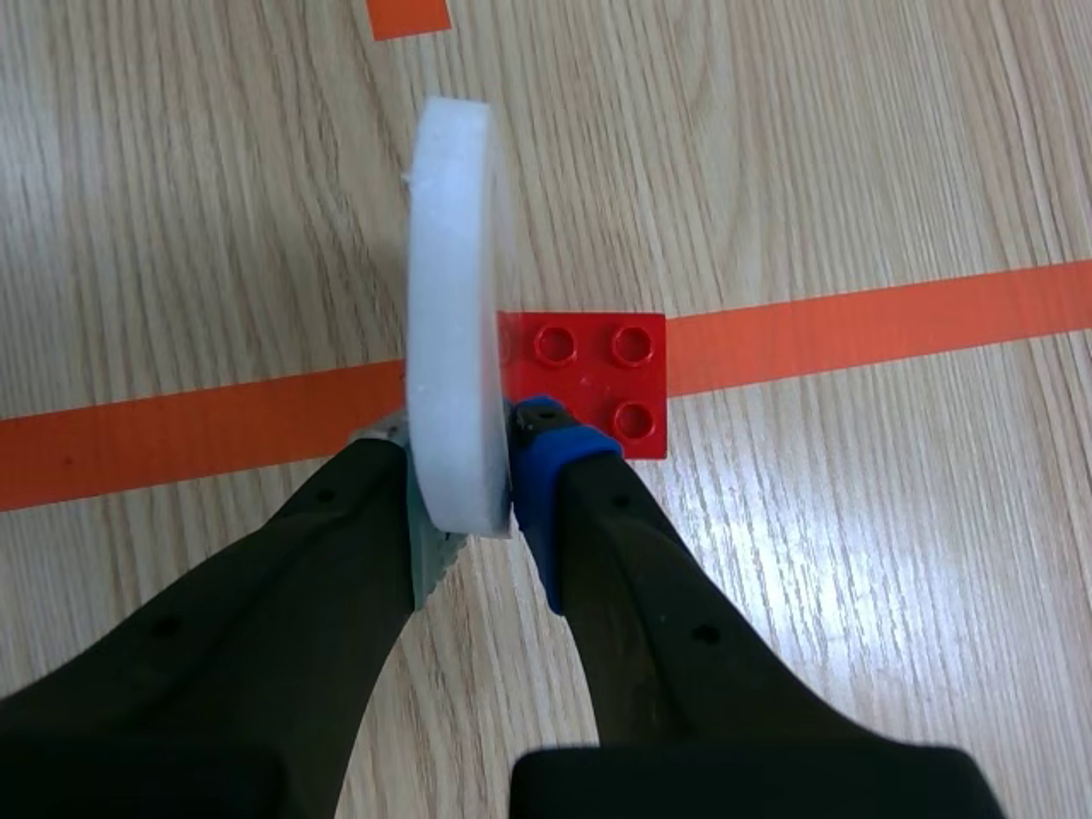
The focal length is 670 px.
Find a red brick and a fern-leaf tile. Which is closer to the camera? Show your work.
Red brick: pixel (599, 379), depth: about 16.4 cm
Fern-leaf tile: pixel (456, 307), depth: about 8.6 cm
Depths: 8.6 < 16.4
Closer: fern-leaf tile
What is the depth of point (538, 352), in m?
0.155
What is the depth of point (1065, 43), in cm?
20.2
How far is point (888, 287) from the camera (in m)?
0.185
